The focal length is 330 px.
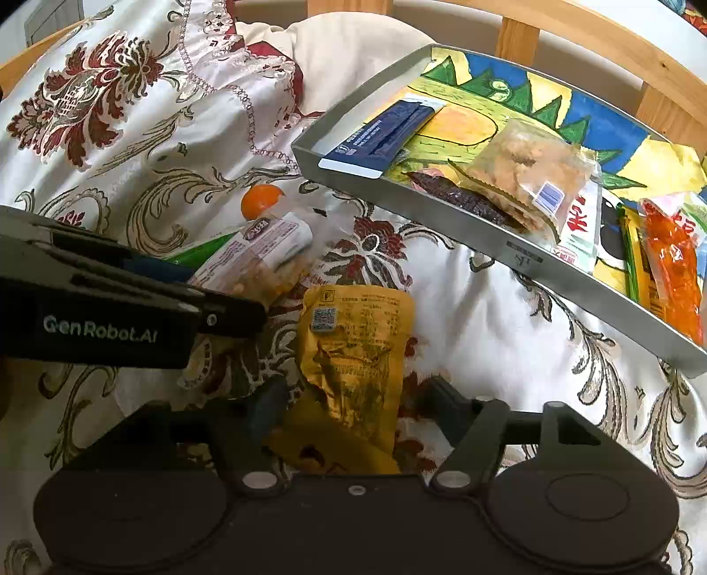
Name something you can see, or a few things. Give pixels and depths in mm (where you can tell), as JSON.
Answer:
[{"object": "orange packet", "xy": [672, 274]}, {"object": "yellow pouch", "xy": [357, 354], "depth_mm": 157}]

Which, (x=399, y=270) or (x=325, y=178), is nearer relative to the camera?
(x=399, y=270)

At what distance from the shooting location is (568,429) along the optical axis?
2.89 inches

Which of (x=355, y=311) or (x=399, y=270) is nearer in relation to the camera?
(x=355, y=311)

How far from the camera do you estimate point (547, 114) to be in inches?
10.20

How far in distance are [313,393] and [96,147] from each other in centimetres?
30.7

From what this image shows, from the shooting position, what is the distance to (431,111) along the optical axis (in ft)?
0.85

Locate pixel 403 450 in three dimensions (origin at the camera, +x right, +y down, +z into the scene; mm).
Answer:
(20, 63, 133)

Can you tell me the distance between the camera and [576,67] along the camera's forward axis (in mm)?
248

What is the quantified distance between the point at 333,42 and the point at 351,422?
0.39m

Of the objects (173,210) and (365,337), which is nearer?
(365,337)

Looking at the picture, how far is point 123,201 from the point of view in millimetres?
182

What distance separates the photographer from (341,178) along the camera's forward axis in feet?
0.74

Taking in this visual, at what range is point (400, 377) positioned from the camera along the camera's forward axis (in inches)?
6.02

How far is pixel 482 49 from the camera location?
290 millimetres

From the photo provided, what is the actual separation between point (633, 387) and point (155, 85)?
0.50 meters

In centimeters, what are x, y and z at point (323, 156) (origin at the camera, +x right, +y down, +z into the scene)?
(-2.4, -10.7, 21.9)

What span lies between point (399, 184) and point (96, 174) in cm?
22.7
